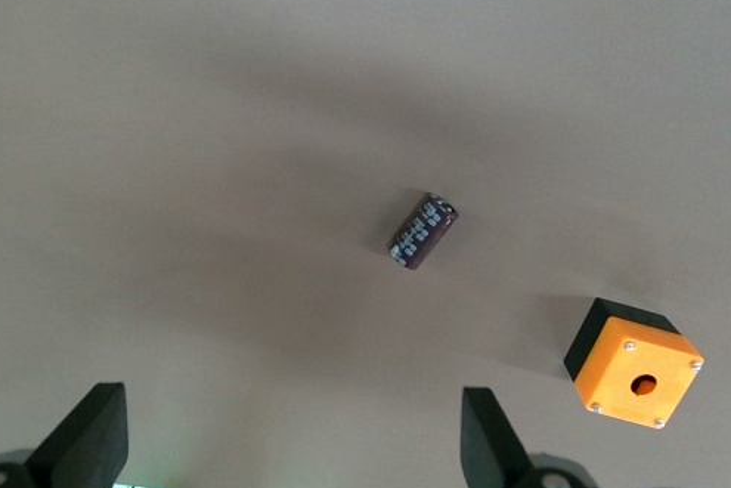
**Question:** Follow the gripper's pointing line: does it get within 50 mm of the small dark red-black component? Write 1 for yes and 0 for no.
**Answer:** 0

**Question:** Quick one: fingertip distance to the orange box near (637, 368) in millimeters? Just the number.
**Answer:** 408

**Question:** The small dark red-black component: how far in front of the fingers, along the direction the hand points in millimeters? Just the number.
**Answer:** 309

